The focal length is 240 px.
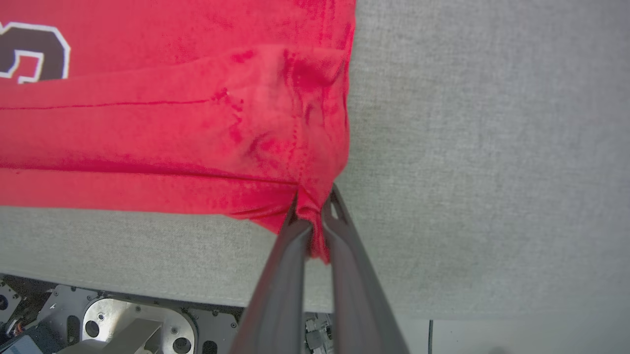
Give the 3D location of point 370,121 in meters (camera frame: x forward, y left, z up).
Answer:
(0.131, -0.031, 0.030)

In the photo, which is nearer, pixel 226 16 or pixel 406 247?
pixel 226 16

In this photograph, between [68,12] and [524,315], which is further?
[524,315]

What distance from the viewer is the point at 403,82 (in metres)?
0.129

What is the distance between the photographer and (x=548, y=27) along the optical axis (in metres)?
0.129

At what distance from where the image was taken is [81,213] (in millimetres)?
136

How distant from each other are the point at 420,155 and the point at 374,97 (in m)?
0.041

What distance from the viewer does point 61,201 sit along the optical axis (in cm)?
13.3

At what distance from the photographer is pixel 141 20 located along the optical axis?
12.3cm

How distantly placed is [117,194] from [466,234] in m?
0.202

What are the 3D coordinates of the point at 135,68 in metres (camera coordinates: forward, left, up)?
(0.127, 0.096, 0.058)

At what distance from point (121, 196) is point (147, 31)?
0.091 meters

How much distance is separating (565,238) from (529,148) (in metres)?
0.066

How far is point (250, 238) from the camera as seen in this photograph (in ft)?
0.463

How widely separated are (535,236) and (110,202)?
0.253 meters

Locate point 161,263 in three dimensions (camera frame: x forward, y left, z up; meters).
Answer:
(0.147, 0.094, -0.055)

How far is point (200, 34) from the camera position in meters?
0.125

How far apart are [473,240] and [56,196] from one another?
24.7cm

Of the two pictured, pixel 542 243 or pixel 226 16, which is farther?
pixel 542 243

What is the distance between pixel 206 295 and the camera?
0.502ft

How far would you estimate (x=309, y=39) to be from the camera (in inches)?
4.71
